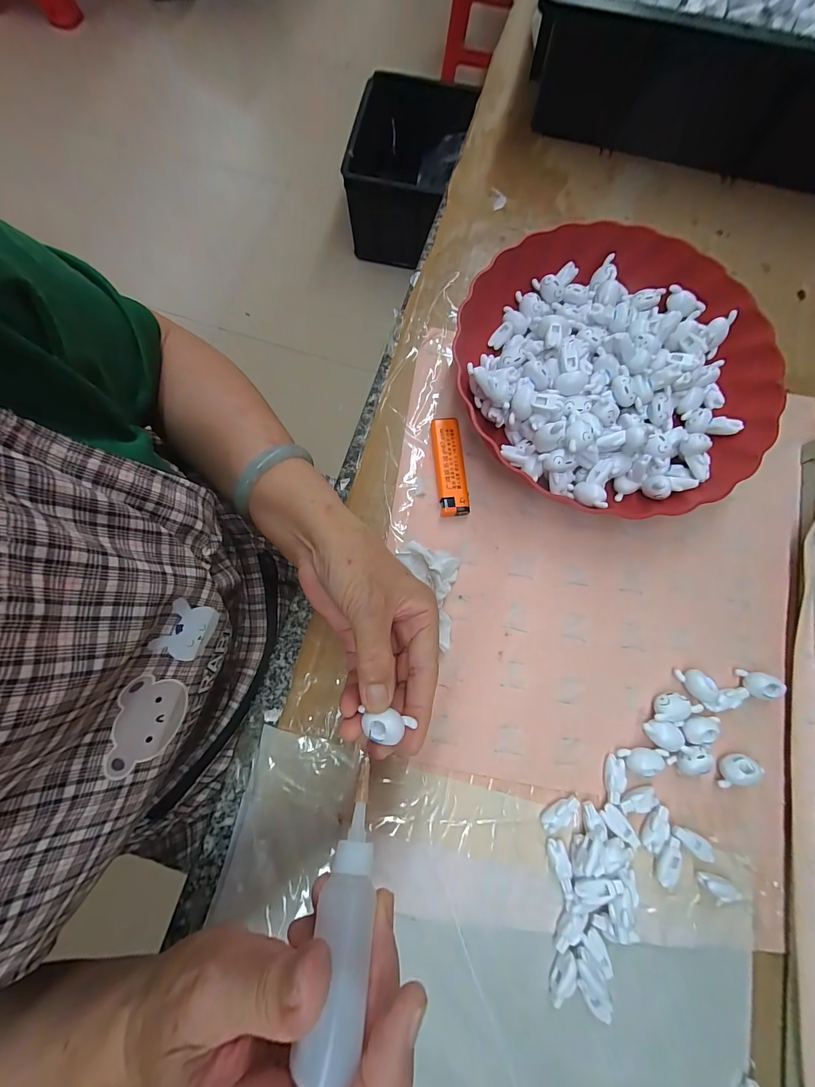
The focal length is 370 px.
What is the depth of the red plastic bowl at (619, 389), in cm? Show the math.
Edges: (455, 364), (784, 364)
Physical size ≈ 27.0 cm
Size in pixels = 784 - 455 = 329 px
Depth = focal length × physical size / size in pixels = 370 × 27.0 / 329 = 30.4 cm
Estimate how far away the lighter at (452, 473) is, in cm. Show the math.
Edges: (443, 418), (456, 515)
Physical size ≈ 8.0 cm
Size in pixels = √((456 - 443)² + (515 - 418)²) = 98 px
Depth = focal length × physical size / size in pixels = 370 × 8.0 / 98 = 30.2 cm
